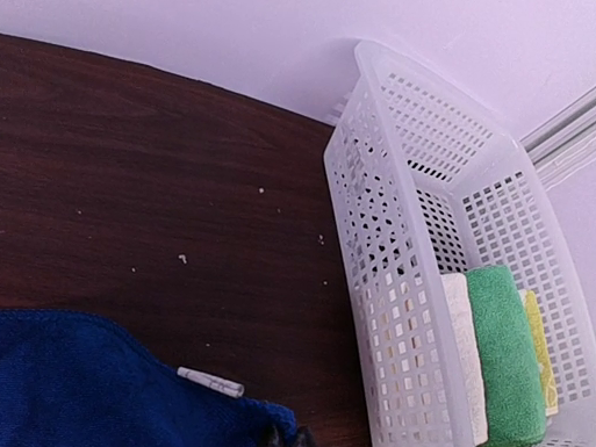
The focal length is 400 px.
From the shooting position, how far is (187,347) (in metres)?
0.21

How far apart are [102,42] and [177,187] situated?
0.14 meters

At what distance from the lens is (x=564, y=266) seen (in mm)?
334

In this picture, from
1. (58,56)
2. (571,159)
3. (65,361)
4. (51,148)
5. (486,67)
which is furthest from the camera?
(571,159)

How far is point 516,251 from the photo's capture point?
0.37m

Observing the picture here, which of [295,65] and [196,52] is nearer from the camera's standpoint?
[196,52]

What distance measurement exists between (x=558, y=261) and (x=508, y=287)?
0.10m

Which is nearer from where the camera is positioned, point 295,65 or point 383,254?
point 383,254

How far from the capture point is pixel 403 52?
0.31m

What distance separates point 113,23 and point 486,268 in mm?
348

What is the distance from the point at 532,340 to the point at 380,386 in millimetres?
149

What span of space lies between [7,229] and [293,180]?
0.21m

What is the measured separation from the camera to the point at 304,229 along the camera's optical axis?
298mm

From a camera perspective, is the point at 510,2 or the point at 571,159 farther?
the point at 571,159

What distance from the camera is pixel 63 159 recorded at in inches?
8.34

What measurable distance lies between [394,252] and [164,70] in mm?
228

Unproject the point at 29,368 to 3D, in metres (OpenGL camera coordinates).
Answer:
(-0.129, -0.070, -0.151)

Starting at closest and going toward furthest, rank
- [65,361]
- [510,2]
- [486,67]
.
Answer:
[65,361] < [510,2] < [486,67]

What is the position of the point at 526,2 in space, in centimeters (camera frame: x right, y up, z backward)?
(19.8, 18.9, -26.3)

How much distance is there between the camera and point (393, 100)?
1.070ft

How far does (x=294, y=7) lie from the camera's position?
10.32 inches

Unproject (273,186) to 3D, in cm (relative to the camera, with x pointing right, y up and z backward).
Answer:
(-1.9, 2.8, -30.0)

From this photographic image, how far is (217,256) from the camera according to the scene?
24.5cm
